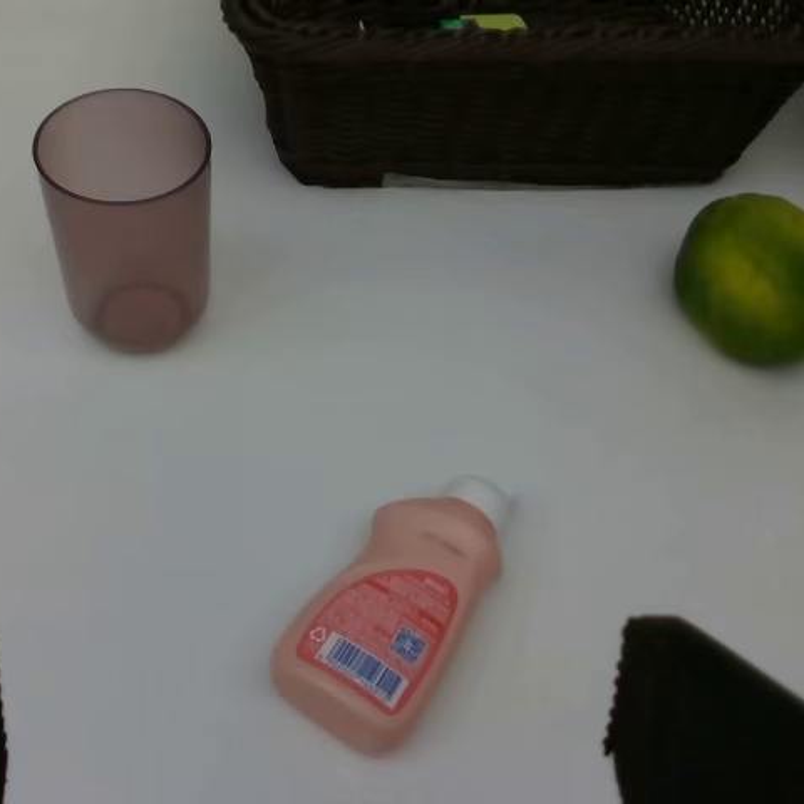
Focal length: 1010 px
To center the mauve cup on the gripper's axis, what sideways and vertical motion is required?
2.7 in left / 0.2 in up
Compared with the jaws, is the dark brown basket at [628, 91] on the left or the right?
Right
In the image from the wrist camera, what shift lines the gripper up on the pink white-capped bottle?
1.0 in right / 5.7 in down
is the green-yellow fruit on the gripper's right side
Yes or no?
Yes
